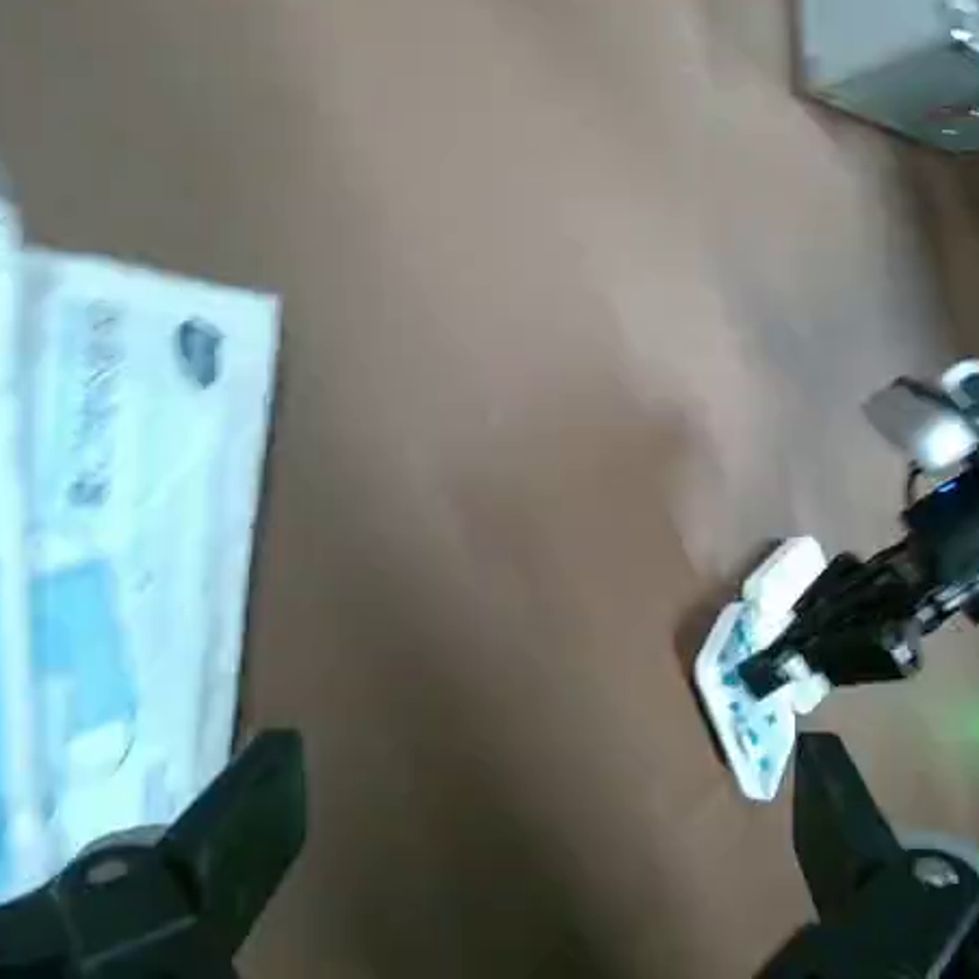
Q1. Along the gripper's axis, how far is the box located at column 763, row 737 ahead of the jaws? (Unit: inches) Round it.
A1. 15

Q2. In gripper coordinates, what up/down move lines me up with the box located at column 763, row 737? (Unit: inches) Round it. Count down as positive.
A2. 7

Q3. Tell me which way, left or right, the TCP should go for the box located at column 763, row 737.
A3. right

